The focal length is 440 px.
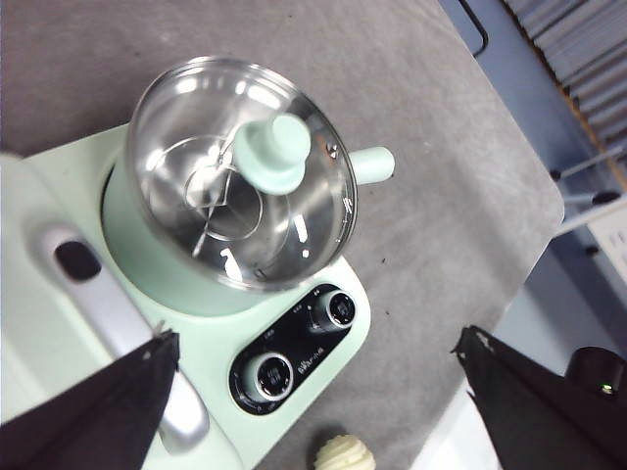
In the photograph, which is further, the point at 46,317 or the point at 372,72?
the point at 372,72

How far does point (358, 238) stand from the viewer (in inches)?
20.23

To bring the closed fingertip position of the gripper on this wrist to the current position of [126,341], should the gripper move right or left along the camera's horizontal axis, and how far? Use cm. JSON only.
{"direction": "left", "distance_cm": 10.1}

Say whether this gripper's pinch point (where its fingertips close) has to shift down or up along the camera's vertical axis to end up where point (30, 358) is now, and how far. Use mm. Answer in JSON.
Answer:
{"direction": "down", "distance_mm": 35}

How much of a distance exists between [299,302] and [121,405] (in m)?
0.282

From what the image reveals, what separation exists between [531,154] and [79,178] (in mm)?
762

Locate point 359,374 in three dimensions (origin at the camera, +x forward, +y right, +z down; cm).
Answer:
(45.3, 3.9, 14.2)

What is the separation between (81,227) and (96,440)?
0.246 meters

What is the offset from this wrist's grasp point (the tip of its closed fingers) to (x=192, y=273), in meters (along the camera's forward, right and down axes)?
(0.129, -0.074, -0.008)

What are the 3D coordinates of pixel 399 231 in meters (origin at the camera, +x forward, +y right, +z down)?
(0.556, 0.098, -0.005)

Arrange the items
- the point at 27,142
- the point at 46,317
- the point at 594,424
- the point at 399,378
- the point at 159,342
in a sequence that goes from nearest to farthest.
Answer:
the point at 594,424, the point at 159,342, the point at 46,317, the point at 27,142, the point at 399,378

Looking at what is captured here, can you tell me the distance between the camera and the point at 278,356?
325 millimetres

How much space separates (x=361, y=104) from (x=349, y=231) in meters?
0.338

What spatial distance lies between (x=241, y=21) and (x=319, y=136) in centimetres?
28.8

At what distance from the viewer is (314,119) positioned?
32.7cm

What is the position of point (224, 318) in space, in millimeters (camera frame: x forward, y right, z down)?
(334, -72, 62)

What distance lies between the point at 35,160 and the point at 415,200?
0.434 metres

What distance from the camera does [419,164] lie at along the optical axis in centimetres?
62.3

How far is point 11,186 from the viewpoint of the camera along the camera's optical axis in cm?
25.6

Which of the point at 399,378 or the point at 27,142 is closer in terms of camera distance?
the point at 27,142

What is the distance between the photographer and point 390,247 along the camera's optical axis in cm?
53.9

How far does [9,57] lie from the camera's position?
0.364m

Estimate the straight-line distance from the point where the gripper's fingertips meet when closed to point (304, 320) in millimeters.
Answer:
251

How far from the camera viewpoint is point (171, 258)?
248mm

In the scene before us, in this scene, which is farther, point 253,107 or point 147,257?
point 253,107

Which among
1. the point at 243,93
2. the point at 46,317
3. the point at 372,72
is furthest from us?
the point at 372,72

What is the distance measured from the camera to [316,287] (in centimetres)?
38.8
